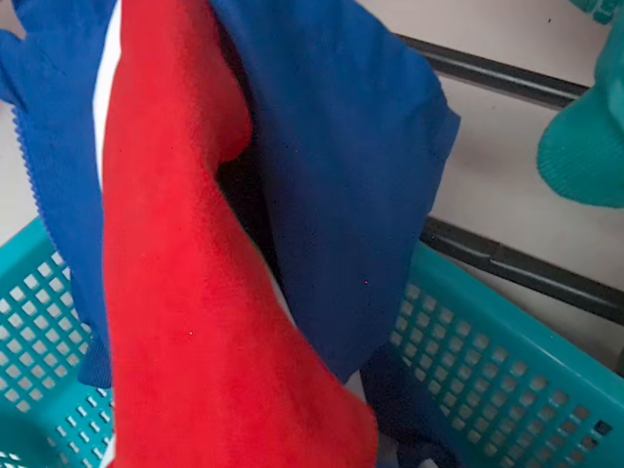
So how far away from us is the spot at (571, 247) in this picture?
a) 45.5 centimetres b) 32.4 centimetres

a

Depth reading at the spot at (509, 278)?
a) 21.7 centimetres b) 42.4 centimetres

b

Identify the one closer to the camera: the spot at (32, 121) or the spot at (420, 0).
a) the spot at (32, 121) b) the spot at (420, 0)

a

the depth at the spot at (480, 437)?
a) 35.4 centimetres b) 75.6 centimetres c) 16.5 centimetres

a

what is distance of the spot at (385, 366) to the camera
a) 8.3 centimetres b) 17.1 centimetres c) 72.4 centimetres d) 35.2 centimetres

d

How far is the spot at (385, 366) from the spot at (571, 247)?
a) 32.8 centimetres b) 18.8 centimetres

b

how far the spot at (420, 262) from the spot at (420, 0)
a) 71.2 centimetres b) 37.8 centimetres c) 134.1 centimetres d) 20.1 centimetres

b

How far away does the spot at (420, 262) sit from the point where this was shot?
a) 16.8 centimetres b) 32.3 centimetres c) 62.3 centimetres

b

